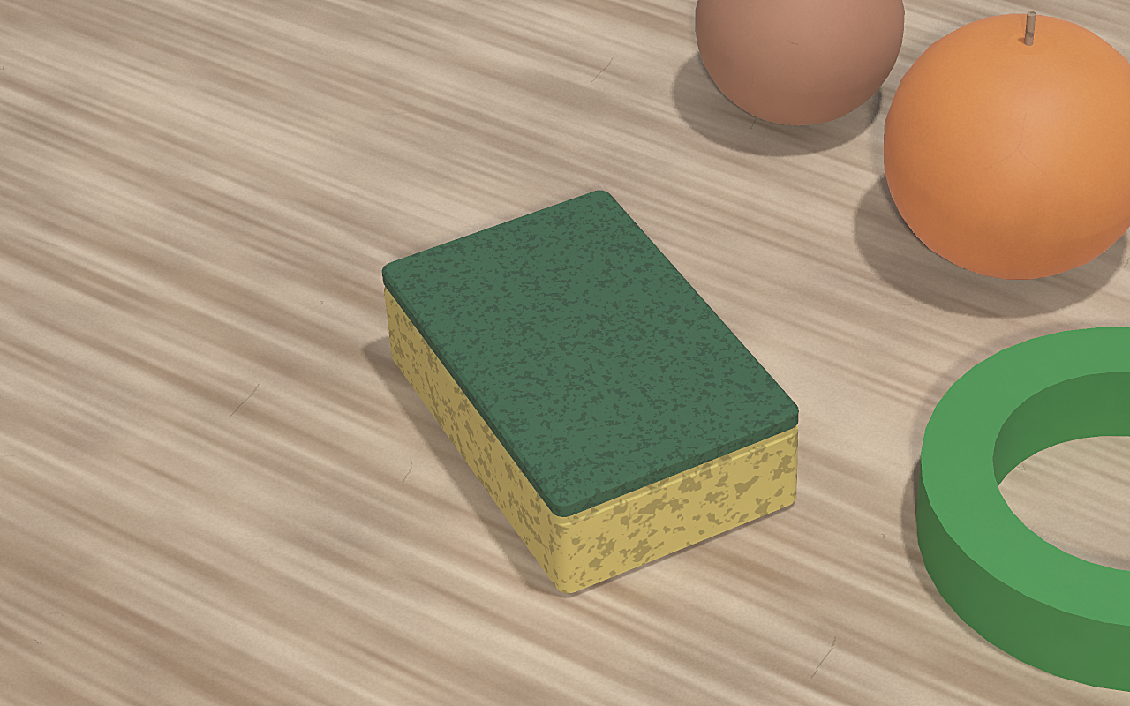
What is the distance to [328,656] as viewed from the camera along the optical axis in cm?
66.6

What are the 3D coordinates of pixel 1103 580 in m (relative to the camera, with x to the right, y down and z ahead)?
(0.135, 0.057, 0.642)

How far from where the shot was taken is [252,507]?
709 mm

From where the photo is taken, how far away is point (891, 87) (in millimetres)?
845

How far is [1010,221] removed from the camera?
72.6 cm

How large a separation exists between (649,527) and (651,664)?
0.124ft

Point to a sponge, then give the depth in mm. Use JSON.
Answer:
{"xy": [591, 388], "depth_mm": 687}

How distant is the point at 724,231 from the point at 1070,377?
13.6 centimetres

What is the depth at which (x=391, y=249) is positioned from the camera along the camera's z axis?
792mm

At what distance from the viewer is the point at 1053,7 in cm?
87.6

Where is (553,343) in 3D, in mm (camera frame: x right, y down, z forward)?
(-3, -3, 701)

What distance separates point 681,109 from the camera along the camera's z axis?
2.758 feet

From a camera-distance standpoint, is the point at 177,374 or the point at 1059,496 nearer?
the point at 1059,496

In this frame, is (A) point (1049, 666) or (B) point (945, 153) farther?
(B) point (945, 153)

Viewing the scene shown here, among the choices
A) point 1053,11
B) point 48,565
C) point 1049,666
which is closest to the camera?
point 1049,666

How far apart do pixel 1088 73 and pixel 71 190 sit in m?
0.323

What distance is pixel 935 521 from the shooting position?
2.177 ft

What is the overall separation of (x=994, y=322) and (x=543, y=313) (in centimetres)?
14.0
